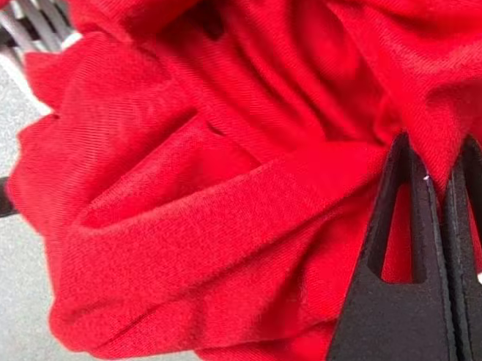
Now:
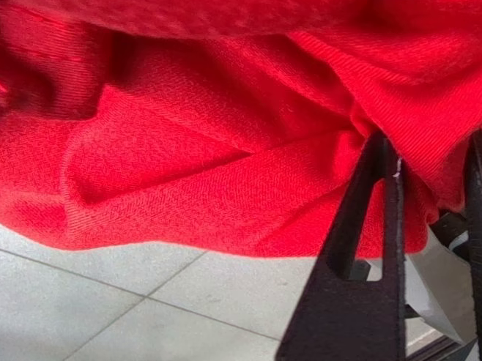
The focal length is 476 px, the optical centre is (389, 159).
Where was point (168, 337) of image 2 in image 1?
out of view
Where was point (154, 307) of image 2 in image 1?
out of view
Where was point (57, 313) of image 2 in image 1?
out of view
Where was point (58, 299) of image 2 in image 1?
out of view
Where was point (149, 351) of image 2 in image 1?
out of view
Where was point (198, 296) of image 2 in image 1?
out of view
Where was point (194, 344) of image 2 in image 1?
out of view
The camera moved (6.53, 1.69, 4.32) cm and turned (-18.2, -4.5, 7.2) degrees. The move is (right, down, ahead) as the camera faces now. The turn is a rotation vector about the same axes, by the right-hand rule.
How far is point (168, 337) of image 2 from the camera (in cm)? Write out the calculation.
Match in image 1: out of view, so can't triangulate
Depth ≈ 93.6 cm
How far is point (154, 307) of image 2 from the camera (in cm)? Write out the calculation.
Match in image 1: out of view, so can't triangulate
Depth ≈ 86.6 cm
